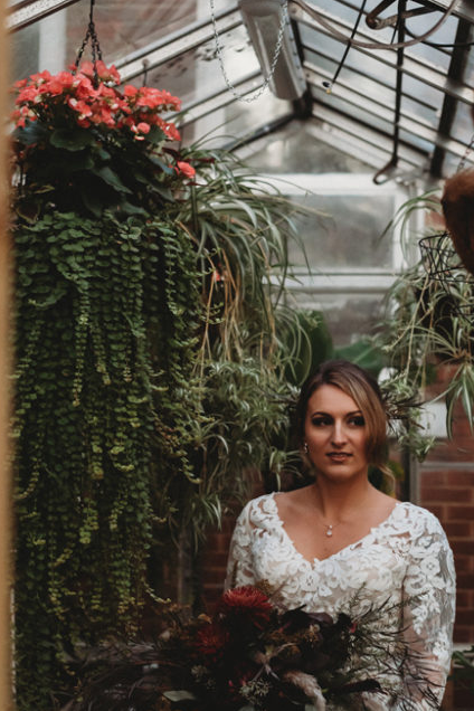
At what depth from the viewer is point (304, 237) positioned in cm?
450

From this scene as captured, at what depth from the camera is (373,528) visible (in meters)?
2.57

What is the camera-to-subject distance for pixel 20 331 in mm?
2407

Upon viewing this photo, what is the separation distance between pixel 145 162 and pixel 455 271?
1032 millimetres

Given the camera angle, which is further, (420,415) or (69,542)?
(420,415)

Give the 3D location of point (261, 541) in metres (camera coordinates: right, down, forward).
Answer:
(0.06, 0.47, 2.64)

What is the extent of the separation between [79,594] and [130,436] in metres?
0.40

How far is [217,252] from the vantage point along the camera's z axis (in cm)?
303

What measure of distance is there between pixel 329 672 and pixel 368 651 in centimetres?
11

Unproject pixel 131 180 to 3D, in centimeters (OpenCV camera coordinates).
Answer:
(-26, -43, 261)

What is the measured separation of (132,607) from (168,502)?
51cm

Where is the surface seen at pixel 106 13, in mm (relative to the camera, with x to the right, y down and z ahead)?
(-396, -1041, 3258)

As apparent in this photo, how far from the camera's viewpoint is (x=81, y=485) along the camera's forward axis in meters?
2.41

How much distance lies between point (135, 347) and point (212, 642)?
693 mm

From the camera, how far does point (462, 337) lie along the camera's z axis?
2.96 meters

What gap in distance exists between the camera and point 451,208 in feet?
6.19

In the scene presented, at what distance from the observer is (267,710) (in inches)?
83.6

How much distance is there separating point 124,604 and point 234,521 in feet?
5.72

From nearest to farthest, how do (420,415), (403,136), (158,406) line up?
(158,406)
(420,415)
(403,136)

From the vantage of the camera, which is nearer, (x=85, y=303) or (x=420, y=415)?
(x=85, y=303)

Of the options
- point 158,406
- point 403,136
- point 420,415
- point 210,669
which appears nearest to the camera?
point 210,669

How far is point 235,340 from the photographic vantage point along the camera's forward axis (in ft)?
10.4

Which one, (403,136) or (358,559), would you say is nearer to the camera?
(358,559)
